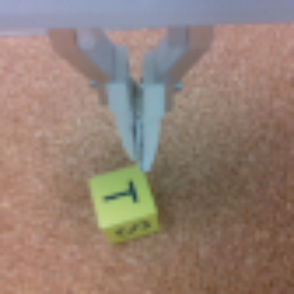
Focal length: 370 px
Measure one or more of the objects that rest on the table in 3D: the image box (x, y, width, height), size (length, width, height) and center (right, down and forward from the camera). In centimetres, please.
yellow letter cube: [88, 164, 70, 81], [3.6, 3.6, 3.5], [-1.4, 3.7, 23.4] cm

